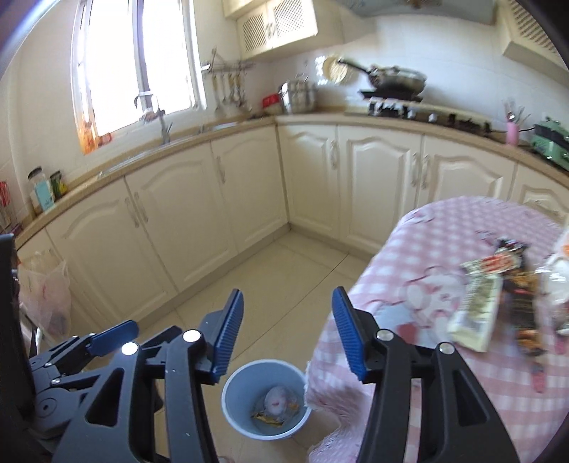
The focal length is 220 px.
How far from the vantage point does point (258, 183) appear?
1219mm

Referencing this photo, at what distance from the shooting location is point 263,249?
143.4 cm

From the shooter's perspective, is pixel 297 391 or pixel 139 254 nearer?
pixel 297 391

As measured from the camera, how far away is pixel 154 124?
1099mm

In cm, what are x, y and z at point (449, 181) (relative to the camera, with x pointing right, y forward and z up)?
(63.7, 66.6, 22.4)

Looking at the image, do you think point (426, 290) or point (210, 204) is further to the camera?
point (210, 204)

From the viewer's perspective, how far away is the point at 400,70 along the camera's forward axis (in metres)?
0.734

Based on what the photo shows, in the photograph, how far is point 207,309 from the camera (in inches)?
41.45

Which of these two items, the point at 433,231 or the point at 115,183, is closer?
the point at 433,231

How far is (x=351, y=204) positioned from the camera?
1.096m

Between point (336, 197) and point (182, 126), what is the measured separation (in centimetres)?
115.0

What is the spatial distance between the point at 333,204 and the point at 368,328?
1143 mm

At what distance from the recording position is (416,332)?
0.442 ft

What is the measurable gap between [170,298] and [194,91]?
1464mm

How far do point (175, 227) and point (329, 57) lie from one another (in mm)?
1493

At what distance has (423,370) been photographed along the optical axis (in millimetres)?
60

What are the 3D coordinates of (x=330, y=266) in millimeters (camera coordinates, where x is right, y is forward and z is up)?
(250, 1228, -163)

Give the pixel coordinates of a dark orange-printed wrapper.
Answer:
[523, 302]
